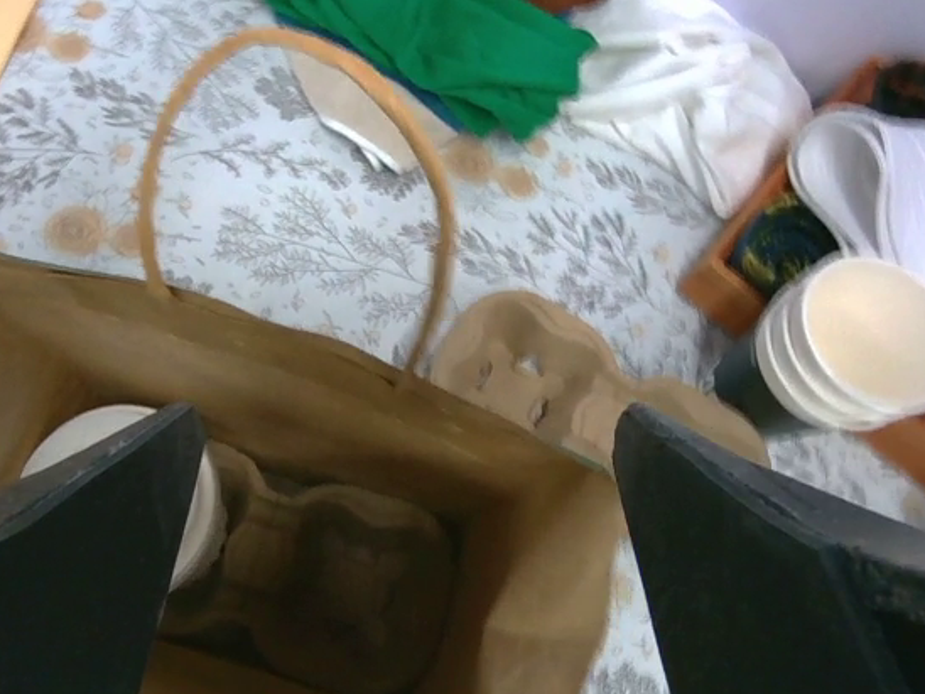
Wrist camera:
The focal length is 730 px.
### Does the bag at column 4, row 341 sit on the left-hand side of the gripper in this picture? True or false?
True.

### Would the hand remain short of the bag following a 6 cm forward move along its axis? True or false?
True.

